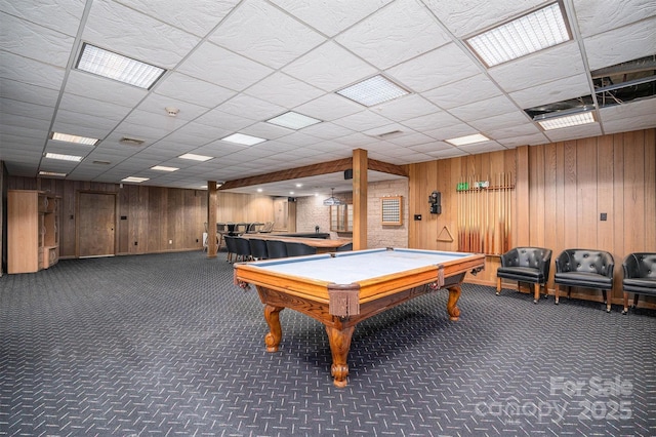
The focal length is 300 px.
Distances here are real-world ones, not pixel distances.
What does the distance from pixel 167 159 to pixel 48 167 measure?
3.73 metres

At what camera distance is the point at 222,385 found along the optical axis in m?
2.42

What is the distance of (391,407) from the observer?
2146 millimetres

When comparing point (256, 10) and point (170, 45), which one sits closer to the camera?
point (256, 10)

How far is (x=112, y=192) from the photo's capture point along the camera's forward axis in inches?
437

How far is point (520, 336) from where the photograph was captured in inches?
136

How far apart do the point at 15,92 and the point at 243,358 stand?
3.79 meters

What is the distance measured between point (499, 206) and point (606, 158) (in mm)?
1775

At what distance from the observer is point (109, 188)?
36.4 ft

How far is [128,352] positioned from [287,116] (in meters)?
3.34

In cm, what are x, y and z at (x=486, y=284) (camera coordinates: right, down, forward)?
(331, 138, 626)

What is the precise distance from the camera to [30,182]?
9672mm

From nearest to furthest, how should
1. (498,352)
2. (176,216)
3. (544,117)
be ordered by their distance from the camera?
(498,352) < (544,117) < (176,216)

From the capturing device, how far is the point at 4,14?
2.04 m

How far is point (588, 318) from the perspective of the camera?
4.12m

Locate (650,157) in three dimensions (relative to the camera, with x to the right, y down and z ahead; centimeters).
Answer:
(502, -95, 466)

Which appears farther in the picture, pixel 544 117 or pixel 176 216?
pixel 176 216

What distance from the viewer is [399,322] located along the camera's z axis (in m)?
3.94

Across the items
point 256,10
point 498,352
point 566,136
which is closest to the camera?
point 256,10

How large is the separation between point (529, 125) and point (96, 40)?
5.37 meters

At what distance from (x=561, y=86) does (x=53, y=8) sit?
452 centimetres

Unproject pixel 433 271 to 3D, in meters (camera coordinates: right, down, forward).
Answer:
(1.08, 0.54, 3.07)
